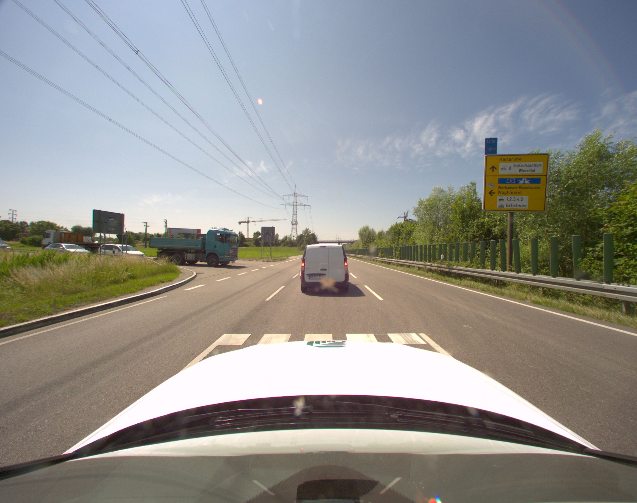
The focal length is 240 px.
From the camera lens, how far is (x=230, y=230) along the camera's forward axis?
22.7 metres

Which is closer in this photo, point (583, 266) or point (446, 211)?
point (583, 266)

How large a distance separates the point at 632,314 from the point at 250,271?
17370 millimetres

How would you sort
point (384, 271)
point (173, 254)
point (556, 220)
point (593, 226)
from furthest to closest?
point (173, 254)
point (384, 271)
point (556, 220)
point (593, 226)

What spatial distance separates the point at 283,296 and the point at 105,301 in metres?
5.01

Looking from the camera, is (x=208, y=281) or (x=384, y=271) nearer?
(x=208, y=281)

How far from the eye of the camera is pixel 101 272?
9.49 m

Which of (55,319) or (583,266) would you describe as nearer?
(55,319)

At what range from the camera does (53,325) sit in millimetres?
5055

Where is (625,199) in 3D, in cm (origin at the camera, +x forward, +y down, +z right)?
(878, -184, 1113)

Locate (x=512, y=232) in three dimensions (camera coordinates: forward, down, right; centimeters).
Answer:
(1303, -97, 1038)

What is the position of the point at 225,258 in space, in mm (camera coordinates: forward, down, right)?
(21148, 779, -8666)

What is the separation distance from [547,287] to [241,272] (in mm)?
16301

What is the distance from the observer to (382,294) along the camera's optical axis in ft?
26.7

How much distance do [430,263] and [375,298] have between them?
8.00 metres

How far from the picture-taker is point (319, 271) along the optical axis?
26.8 ft

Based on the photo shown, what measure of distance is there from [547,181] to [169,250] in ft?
89.6

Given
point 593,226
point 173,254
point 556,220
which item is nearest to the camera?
point 593,226

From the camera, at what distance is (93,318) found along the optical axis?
5.58 meters

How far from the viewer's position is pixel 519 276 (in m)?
8.03

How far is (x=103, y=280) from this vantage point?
938 centimetres

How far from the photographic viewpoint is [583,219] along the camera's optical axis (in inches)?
401

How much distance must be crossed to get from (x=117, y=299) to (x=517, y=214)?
17627 mm
